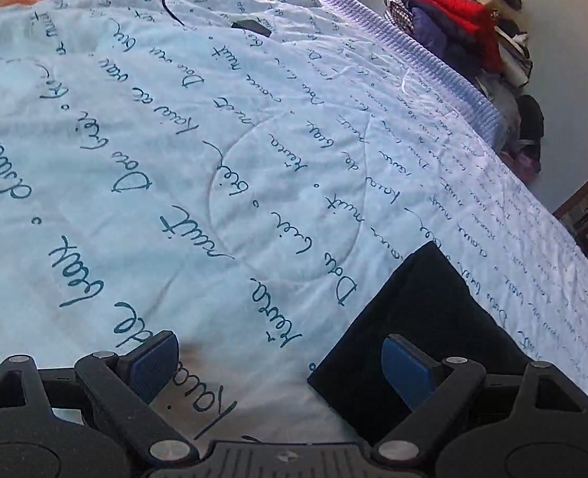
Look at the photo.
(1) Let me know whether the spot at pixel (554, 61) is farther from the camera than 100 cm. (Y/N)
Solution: Y
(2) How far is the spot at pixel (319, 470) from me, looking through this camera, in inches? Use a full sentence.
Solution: Along the camera's viewing axis, the spot at pixel (319, 470) is 2.1 in out.
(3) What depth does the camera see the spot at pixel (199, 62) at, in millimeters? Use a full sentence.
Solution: From the lens, the spot at pixel (199, 62) is about 344 mm away.
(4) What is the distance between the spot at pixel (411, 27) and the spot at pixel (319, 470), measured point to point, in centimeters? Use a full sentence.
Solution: The real-world distance between the spot at pixel (411, 27) and the spot at pixel (319, 470) is approximately 204.0 cm.
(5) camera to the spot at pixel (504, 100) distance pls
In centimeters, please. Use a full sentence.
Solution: Relative to the camera, the spot at pixel (504, 100) sits at a depth of 191.1 cm.
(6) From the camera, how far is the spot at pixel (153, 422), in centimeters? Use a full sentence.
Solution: From the viewpoint of this photo, the spot at pixel (153, 422) is 6.5 cm away.
